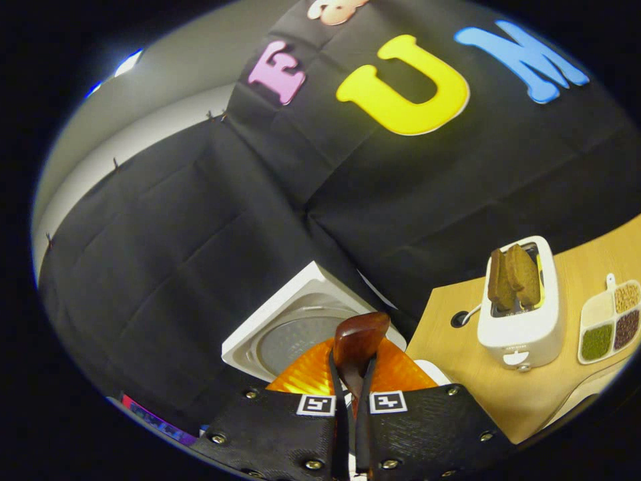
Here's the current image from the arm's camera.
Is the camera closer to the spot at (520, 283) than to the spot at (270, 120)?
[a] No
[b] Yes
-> [b]
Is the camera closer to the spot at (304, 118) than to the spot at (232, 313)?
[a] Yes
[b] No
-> [a]
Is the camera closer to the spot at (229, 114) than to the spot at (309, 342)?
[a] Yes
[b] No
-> [b]
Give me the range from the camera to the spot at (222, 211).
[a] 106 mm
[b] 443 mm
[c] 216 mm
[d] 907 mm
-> [d]
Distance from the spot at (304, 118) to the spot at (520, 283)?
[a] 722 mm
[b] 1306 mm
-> [a]
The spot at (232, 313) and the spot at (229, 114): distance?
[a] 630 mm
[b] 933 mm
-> [b]
